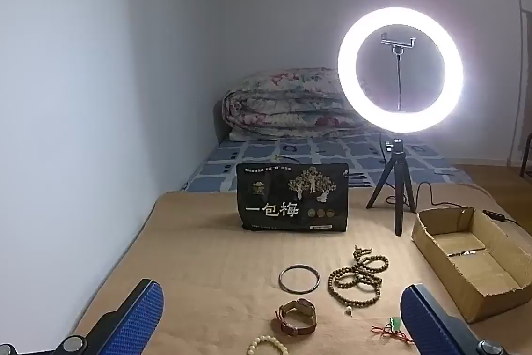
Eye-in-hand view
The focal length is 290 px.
**Question:** From the camera's viewpoint, should the tripod @ column 398, row 160 be moved left or right to close the sideways gap to the brown-strapped watch @ column 302, row 306?
**Answer:** left

**Question:** To drag the tripod @ column 398, row 160 away from the brown-strapped watch @ column 302, row 306, should I pull it leftward in the picture?
**Answer:** no

